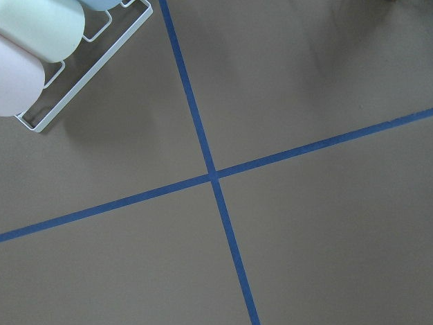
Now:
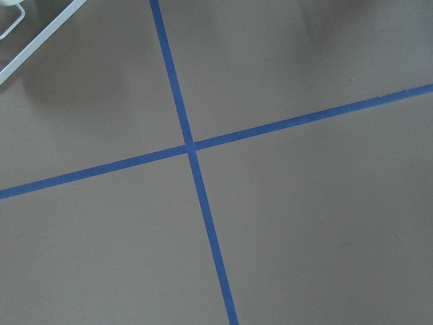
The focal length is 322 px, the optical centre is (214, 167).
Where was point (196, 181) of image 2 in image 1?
[219, 207]
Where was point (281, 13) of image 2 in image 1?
[291, 50]
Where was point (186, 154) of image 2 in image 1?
[209, 182]
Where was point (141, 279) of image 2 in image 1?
[172, 300]
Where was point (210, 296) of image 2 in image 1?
[237, 316]
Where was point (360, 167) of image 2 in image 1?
[375, 188]
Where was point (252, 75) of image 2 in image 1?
[267, 107]
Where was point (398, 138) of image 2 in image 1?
[409, 159]
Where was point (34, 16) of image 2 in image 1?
[73, 67]
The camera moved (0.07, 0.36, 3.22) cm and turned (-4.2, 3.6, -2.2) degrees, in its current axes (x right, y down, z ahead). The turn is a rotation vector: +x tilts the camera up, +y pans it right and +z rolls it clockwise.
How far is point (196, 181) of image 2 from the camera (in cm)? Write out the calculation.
Same point in image 1: (219, 207)
Lens distortion: small
Corrected for the turn = (219, 207) rotated by (4.2, -3.6, 2.2) degrees = (198, 183)
Parallax in x = 198 − 196 = 2 px, too small to triangulate
Estimated depth ≈ 36.9 cm
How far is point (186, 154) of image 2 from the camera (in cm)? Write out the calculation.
Same point in image 1: (209, 182)
Lens distortion: small
Corrected for the turn = (209, 182) rotated by (4.2, -3.6, 2.2) degrees = (189, 158)
Parallax in y = 158 − 154 = 4 px, too small to triangulate
Estimated depth ≈ 37.0 cm
